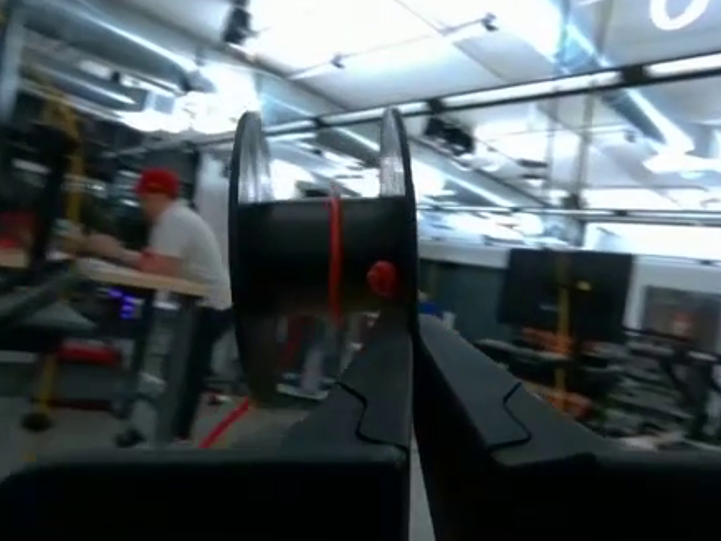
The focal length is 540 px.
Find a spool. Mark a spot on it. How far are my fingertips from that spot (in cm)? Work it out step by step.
Where the fingertips would meet: at (410, 336), depth ≈ 10.9 cm
Spool: at (281, 245), depth ≈ 12.0 cm
Forward = object depth - fingertip depth = 12.0 - 10.9 = 1.1 cm
Right of the fingertips ≈ -2.8 cm
Down from the fingertips ≈ -1.8 cm
Straight-line distance = √(forward² + right² + down²) = √(1.1² + (-2.8)² + (-1.8)²) = 3.5 cm
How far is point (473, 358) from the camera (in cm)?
7.9
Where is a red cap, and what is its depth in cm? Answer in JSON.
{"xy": [157, 182], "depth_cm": 267.4}
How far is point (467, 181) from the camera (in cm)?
498.4
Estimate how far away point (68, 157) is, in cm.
121.8
